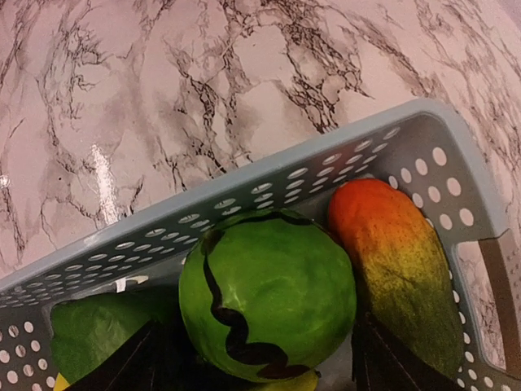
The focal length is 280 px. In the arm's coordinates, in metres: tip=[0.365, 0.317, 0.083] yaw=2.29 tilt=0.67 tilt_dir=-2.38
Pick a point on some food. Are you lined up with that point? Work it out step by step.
Food: at (269, 299)
Where the gripper would land if lowered straight down: (257, 335)
Gap right in the picture ≈ 0.004 m
Gap up in the picture ≈ 0.015 m
Picture right, in the arm's axes = (cos(yaw), sin(yaw)) = (cos(2.29), sin(2.29)) = (-0.659, 0.752)
Picture up, in the arm's axes = (-sin(yaw), cos(yaw)) = (-0.752, -0.659)
Move = gap right × picture right + gap up × picture up = 0.004 × (-0.659, 0.752) + 0.015 × (-0.752, -0.659) = (-0.014, -0.007) m
Target = tip + move = (0.365, 0.317) + (-0.014, -0.007) = (0.351, 0.310) m
Length of the move = √((-0.014)² + (-0.007)²) = 0.016 m
Lined up (within 0.02 m)? 0.016 < 0.02, so yes
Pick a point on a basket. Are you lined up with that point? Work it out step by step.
Basket: at (415, 146)
Where the gripper would land if lowered straight down: (257, 335)
Gap right in the picture ≈ 0.074 m
Gap up in the picture ≈ 0.074 m
Picture right, in the arm's axes = (cos(yaw), sin(yaw)) = (cos(2.29), sin(2.29)) = (-0.659, 0.752)
Picture up, in the arm's axes = (-sin(yaw), cos(yaw)) = (-0.752, -0.659)
Move = gap right × picture right + gap up × picture up = 0.074 × (-0.659, 0.752) + 0.074 × (-0.752, -0.659) = (-0.104, 0.007) m
Target = tip + move = (0.365, 0.317) + (-0.104, 0.007) = (0.261, 0.324) m
Length of the move = √((-0.104)² + 0.007²) = 0.104 m
Lined up (within 0.02 m)? 0.104 ≥ 0.02, so no
